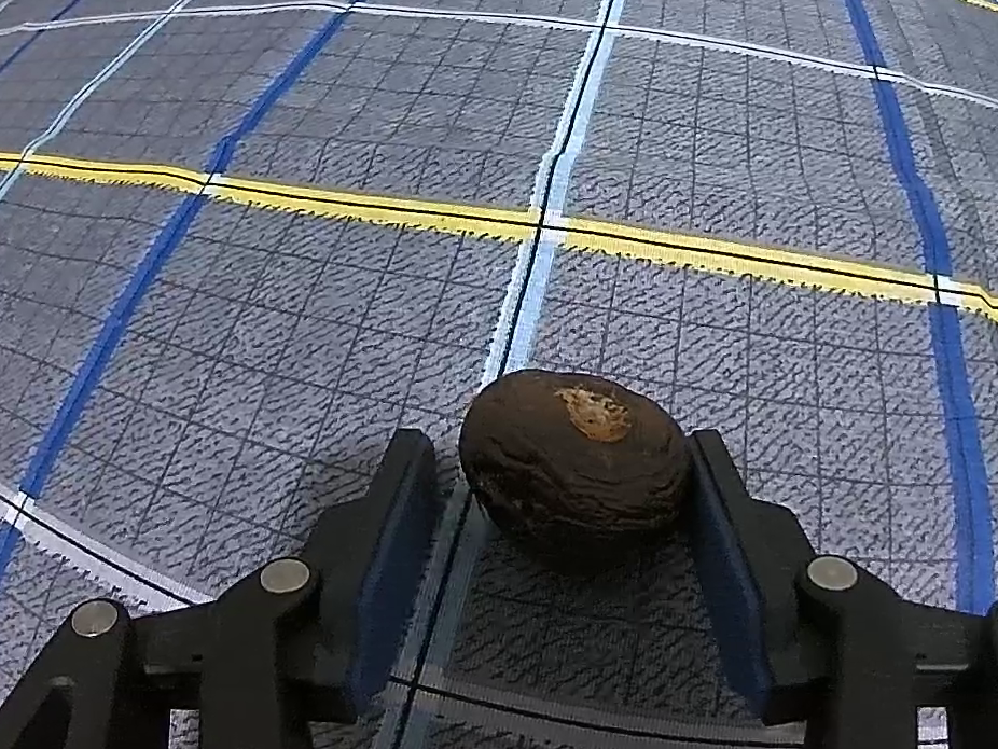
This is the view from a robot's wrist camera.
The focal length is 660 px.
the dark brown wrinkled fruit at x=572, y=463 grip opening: 3.3 cm.
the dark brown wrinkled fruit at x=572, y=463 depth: 10.0 cm.
